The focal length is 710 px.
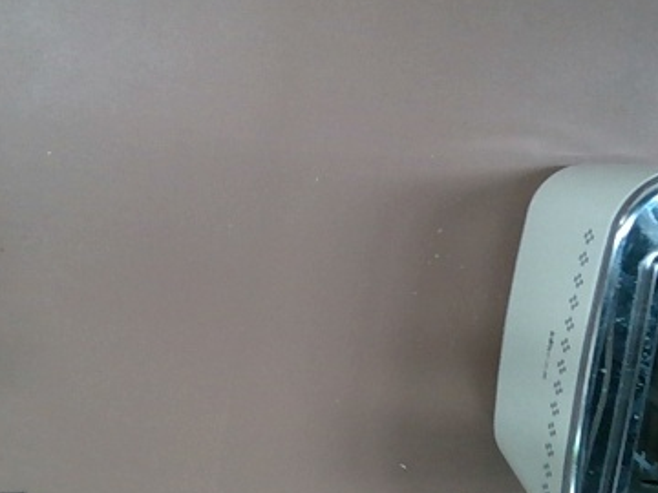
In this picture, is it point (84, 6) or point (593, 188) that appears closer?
point (593, 188)

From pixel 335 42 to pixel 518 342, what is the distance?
26.3 centimetres

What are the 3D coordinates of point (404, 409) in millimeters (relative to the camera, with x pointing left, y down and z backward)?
(-61, 134, -581)

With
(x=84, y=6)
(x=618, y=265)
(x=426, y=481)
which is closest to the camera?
(x=618, y=265)

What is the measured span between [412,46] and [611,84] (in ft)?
0.511

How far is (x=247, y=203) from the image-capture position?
21.95 inches

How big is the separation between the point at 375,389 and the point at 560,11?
32.7 cm

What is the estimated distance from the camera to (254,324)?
56.9cm

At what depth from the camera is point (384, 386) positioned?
0.578 meters

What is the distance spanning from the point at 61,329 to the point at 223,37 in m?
0.269

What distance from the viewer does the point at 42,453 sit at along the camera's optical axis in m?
0.578

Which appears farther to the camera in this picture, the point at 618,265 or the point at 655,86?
the point at 655,86

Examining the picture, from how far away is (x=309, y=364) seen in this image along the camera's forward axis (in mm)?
574

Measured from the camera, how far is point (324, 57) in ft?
1.792

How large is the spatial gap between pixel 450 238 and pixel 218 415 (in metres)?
0.237

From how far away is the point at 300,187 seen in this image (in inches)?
21.94

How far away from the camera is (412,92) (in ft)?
1.808

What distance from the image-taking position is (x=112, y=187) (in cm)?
55.3

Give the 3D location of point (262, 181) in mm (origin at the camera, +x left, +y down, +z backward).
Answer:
(53, -51, -556)

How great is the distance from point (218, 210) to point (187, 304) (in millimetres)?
80

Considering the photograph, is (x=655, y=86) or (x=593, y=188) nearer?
(x=593, y=188)

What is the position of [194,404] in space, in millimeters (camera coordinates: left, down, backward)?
(111, 130, -576)

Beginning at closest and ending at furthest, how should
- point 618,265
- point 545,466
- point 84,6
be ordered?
point 618,265, point 545,466, point 84,6
